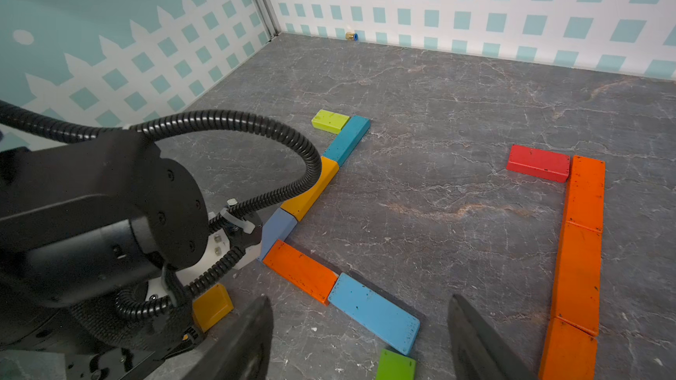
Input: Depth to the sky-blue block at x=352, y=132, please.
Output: about 39.5 cm
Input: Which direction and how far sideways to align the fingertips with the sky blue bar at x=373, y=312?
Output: right 1.0 cm
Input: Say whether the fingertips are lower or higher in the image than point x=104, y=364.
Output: higher
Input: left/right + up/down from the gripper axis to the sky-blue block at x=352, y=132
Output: left 1.5 cm, then down 4.3 cm
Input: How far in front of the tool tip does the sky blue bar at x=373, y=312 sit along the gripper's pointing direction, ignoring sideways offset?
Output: about 10.0 cm
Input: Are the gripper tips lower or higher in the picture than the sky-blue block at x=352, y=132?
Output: lower
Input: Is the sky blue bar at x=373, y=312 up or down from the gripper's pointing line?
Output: down
